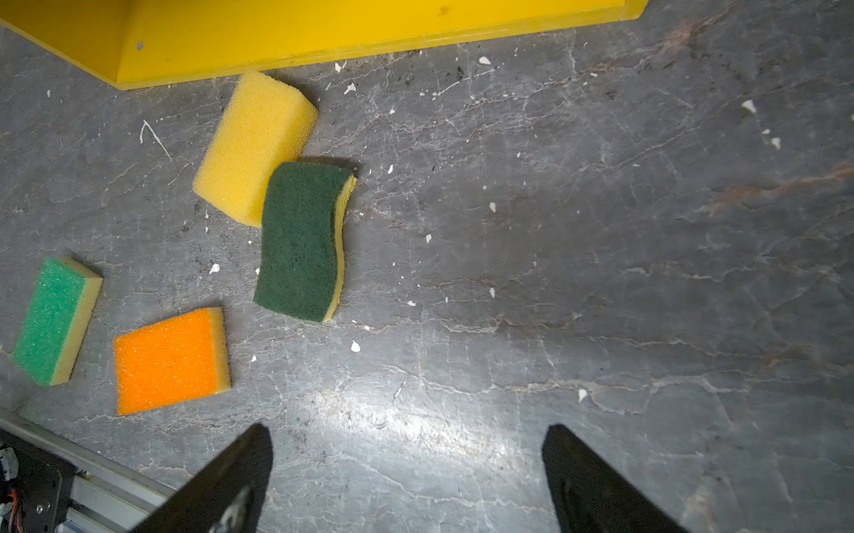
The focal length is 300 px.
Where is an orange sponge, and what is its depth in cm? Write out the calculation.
Pixel: (170, 356)
Edge pixels: (160, 322), (179, 402)
Size in pixels = sqrt((179 - 160)**2 + (402 - 322)**2) = 82 px
True size ~ 6.8 cm
Depth = focal length * true size / size in pixels = 300 * 6.8 / 82 = 24.9 cm
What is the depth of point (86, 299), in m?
0.32
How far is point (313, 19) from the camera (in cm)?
26.2
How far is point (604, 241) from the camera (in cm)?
19.1
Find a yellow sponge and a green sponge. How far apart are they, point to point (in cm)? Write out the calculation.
Yellow sponge: at (271, 117), depth ~ 24.9 cm
Green sponge: at (300, 276), depth ~ 22.5 cm
Difference across the image ~ 12.7 cm
Depth difference = 24.9 - 22.5 = 2.4 cm
Distance = sqrt(difference across the image**2 + depth difference**2) = sqrt(12.7**2 + 2.4**2) = 12.9 cm
